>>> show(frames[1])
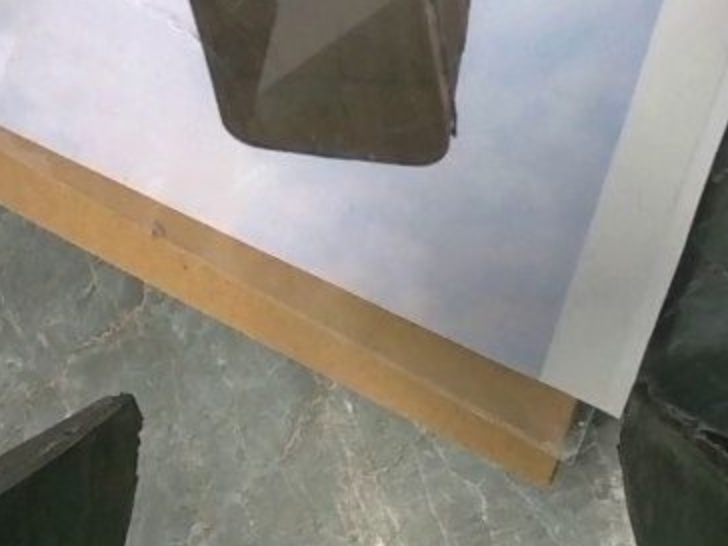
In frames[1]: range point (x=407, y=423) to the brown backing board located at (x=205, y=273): 6.2cm
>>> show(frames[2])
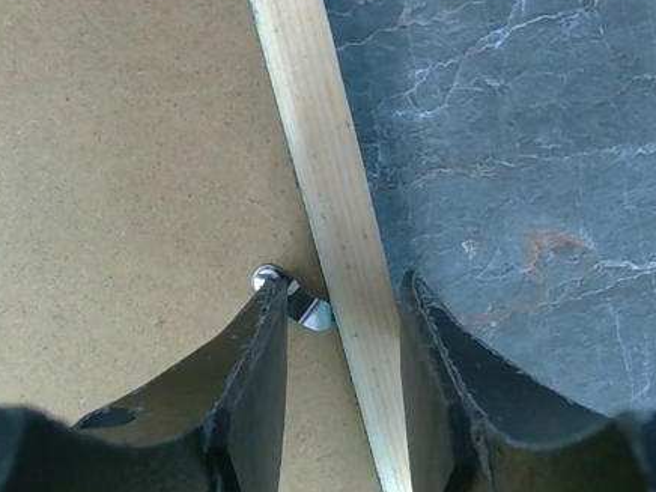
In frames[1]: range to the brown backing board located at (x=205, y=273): 20.5cm
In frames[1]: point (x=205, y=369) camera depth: 21.6cm
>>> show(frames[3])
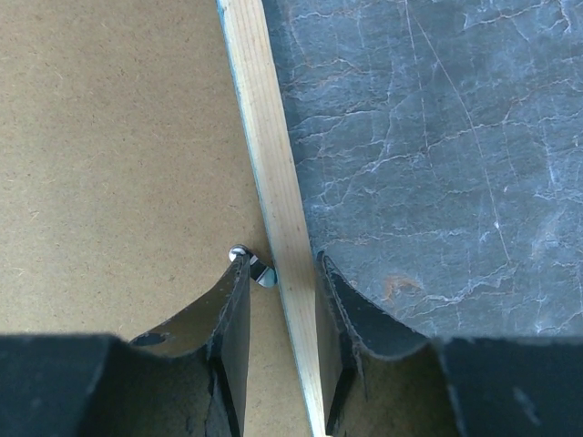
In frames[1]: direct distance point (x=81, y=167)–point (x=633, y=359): 15.3cm
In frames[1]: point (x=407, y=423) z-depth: 18.0cm
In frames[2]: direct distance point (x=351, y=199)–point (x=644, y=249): 8.2cm
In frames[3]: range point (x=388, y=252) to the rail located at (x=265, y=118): 7.8cm
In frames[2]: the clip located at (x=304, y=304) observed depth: 16.4cm
